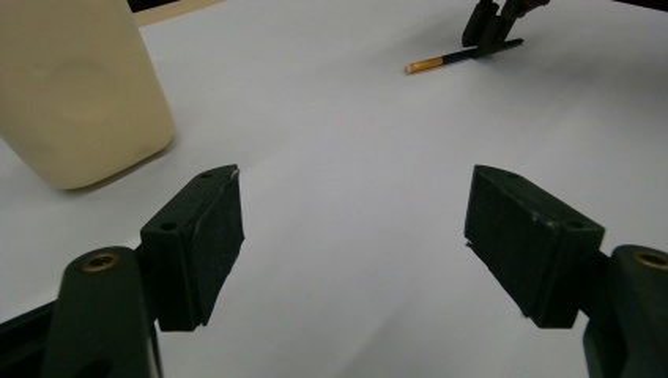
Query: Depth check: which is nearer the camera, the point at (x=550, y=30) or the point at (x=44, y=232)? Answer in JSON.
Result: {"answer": "point at (x=44, y=232)"}
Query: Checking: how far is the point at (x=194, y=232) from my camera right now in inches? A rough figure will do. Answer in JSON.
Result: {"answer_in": 3}
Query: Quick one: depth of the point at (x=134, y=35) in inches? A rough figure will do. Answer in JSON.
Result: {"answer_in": 7}
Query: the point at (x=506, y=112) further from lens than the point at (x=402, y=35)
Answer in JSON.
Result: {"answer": false}
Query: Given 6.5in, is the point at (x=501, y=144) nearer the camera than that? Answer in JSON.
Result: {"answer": false}
